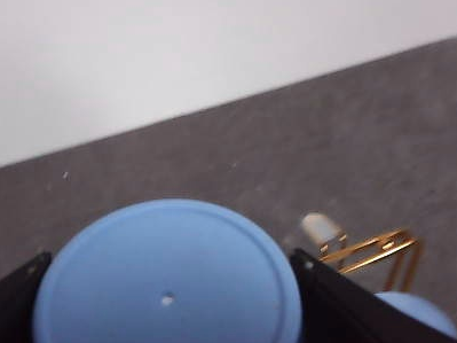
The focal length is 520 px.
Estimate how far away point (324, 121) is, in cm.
73.9
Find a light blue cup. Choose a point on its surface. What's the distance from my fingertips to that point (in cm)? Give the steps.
Where the fingertips would meet: at (170, 269), depth ≈ 13.3 cm
Light blue cup: at (166, 317), depth ≈ 10.1 cm
Forward = object depth - fingertip depth = 10.1 - 13.3 = -3.2 cm
Right of the fingertips ≈ -0.1 cm
Down from the fingertips ≈ 0.3 cm
Distance = sqrt(forward^2 + right^2 + down^2) = sqrt((-3.2)^2 + (-0.1)^2 + 0.3^2) = 3.2 cm
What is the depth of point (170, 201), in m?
0.123
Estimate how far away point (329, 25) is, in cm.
76.5
